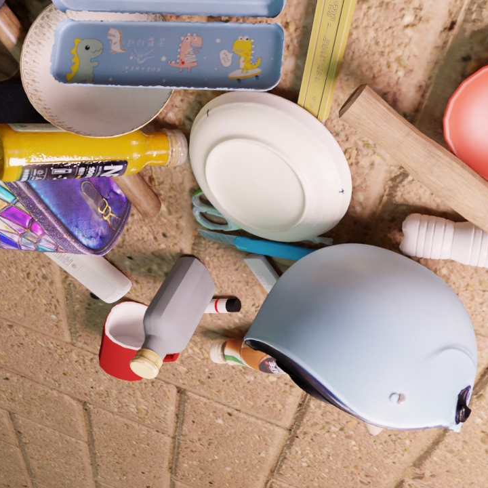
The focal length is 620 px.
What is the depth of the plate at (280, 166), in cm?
63.4
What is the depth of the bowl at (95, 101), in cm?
58.9
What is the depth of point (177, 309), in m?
0.76
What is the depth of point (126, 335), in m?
0.89
